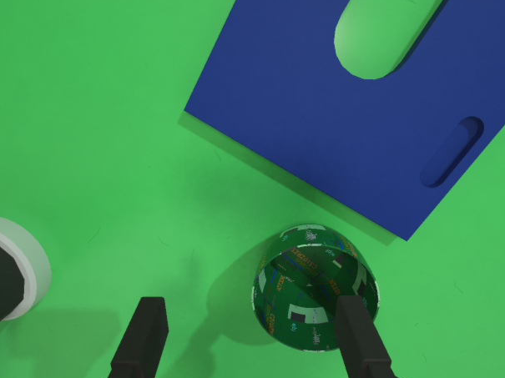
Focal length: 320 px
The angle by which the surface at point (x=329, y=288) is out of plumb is 24°.
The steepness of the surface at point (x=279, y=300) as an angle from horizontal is 77°.
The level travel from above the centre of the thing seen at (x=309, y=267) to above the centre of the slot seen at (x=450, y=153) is 0.115 m.
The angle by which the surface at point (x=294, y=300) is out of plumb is 18°.
